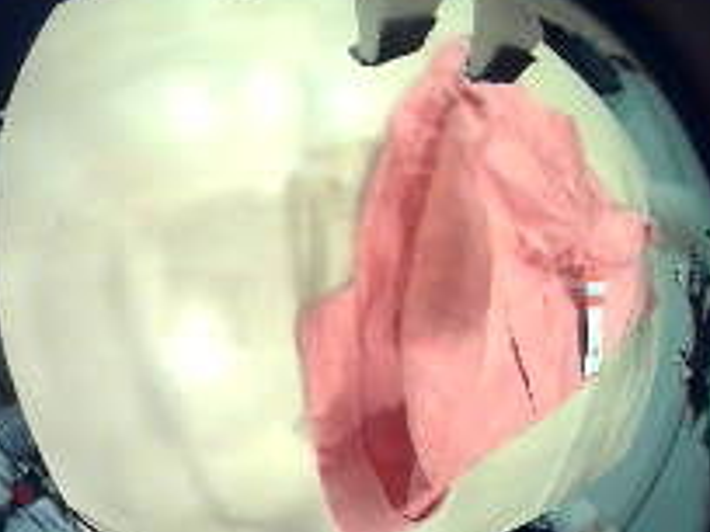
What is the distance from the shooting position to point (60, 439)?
9.5 centimetres

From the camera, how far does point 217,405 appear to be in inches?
5.72

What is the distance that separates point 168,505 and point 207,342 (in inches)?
7.04

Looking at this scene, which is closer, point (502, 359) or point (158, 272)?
point (158, 272)

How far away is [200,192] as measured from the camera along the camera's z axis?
0.148 m

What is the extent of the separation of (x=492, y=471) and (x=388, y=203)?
11.60 inches

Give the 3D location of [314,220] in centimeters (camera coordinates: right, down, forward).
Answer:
(-2.4, -2.9, 16.8)

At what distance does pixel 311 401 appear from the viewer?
150 millimetres

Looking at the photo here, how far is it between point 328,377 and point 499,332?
118mm

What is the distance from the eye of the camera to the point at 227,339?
0.492 feet

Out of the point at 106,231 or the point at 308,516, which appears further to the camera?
the point at 308,516

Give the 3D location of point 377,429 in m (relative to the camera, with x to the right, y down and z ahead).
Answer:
(0.019, 0.099, 0.144)

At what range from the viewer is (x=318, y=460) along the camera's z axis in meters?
0.131

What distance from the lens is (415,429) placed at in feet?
0.333

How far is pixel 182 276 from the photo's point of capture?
143mm

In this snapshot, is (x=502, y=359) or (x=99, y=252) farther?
(x=502, y=359)

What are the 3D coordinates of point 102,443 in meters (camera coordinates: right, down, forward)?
(-0.205, 0.135, 0.111)

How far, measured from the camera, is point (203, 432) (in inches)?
5.53

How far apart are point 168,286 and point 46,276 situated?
10.9cm

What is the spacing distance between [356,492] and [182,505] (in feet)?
0.597

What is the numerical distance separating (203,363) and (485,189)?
7.44 inches
